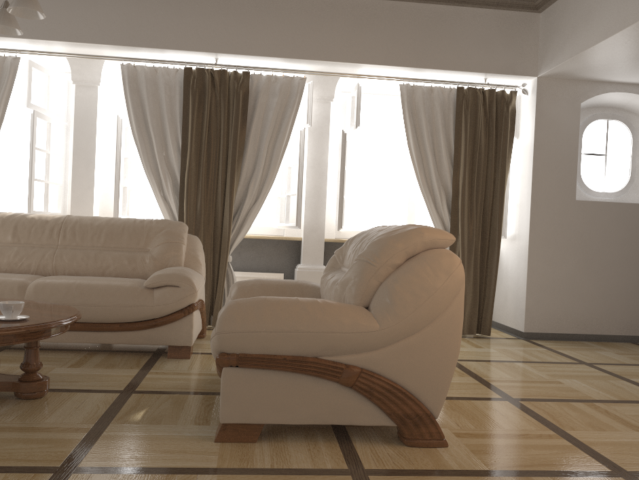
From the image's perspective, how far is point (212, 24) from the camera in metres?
5.00

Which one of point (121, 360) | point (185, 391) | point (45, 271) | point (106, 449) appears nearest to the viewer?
point (106, 449)

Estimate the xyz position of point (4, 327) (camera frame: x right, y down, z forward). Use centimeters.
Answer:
(-130, 36, 246)

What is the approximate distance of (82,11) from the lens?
16.0 ft

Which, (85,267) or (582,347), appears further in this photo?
(582,347)

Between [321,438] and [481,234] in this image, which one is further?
[481,234]

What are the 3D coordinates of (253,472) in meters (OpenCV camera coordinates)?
(-0.23, 0.80, 2.07)

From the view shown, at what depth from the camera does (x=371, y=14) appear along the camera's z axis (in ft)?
16.9

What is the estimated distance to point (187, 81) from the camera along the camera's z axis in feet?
16.7

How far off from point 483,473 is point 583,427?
0.88 metres

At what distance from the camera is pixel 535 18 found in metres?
5.30

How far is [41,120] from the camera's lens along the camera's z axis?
583cm

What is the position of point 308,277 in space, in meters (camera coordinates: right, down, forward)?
(-0.10, 0.34, 5.60)

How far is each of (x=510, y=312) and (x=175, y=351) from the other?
3.23m

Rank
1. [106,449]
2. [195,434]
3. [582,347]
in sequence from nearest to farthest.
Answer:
[106,449] < [195,434] < [582,347]

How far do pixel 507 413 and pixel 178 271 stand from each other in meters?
2.17

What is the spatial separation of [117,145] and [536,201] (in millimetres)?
3699

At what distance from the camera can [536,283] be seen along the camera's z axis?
5.33 meters

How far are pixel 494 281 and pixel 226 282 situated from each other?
236cm

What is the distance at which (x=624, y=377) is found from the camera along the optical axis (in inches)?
154

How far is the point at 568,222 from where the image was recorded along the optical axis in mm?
5353

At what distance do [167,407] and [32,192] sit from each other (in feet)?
10.5
